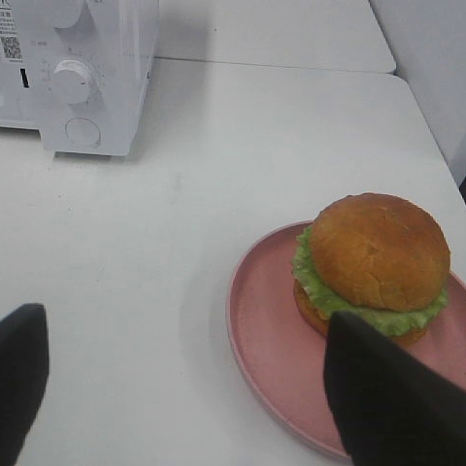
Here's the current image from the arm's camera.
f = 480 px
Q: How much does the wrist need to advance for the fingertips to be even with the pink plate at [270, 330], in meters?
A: That'd be 0.225 m.
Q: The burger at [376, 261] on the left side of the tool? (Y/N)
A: N
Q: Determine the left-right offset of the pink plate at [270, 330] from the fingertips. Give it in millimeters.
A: Estimate: 67 mm right.
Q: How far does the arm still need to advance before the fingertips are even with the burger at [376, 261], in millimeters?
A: It's 194 mm.
